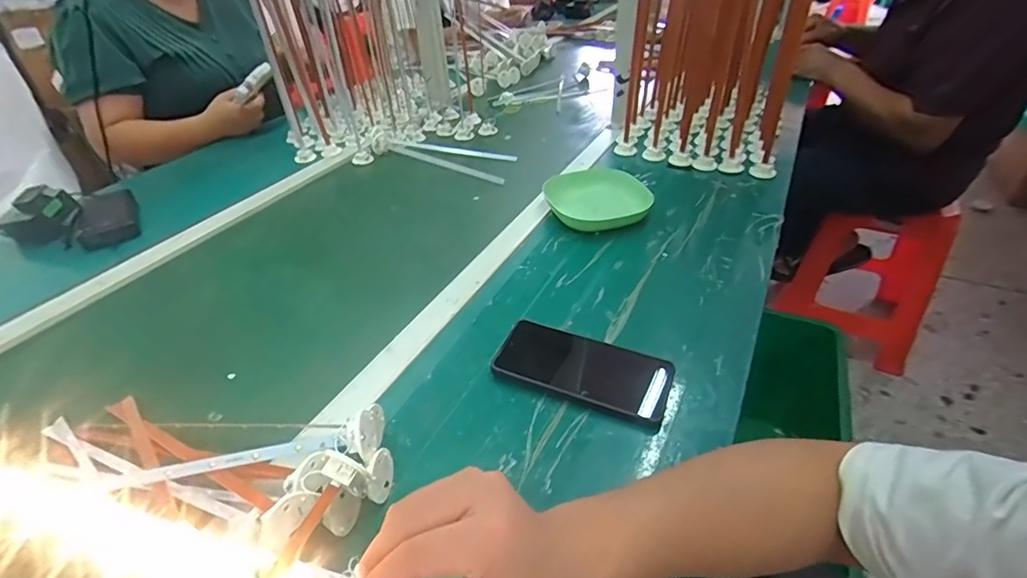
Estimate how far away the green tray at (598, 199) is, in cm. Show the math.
Endpoints: (550, 208), (649, 189)
Physical size ≈ 14.5 cm
Size in pixels = √((649 - 550)² + (208 - 189)²) = 101 px
Focal length ≈ 500 px
Depth = focal length · physical size / size in pixels = 500 · 14.5 / 101 = 71.8 cm
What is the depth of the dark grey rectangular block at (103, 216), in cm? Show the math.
Endpoints: (74, 228), (140, 228)
Physical size ≈ 10.3 cm
Size in pixels = 140 - 74 = 66 px
Depth = focal length · physical size / size in pixels = 500 · 10.3 / 66 = 78.0 cm
